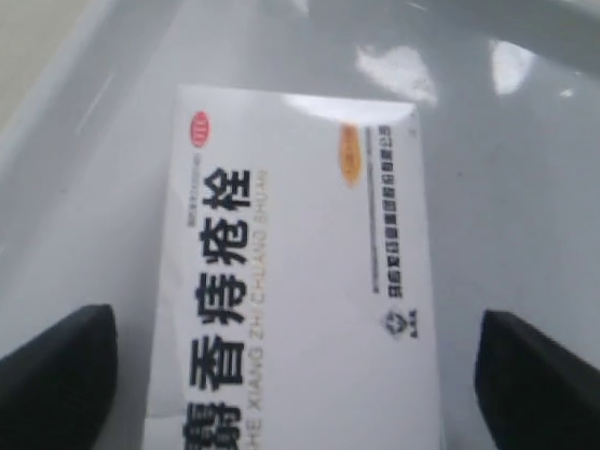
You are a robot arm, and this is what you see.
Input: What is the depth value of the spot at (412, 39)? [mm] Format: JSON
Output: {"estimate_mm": 173}
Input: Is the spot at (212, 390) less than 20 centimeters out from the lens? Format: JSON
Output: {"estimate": true}
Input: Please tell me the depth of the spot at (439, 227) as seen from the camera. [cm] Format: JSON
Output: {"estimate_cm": 15.3}
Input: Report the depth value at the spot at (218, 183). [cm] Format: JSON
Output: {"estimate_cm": 10.8}
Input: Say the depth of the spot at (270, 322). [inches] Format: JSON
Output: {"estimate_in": 4.0}
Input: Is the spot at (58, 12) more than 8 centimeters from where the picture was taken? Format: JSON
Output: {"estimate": true}
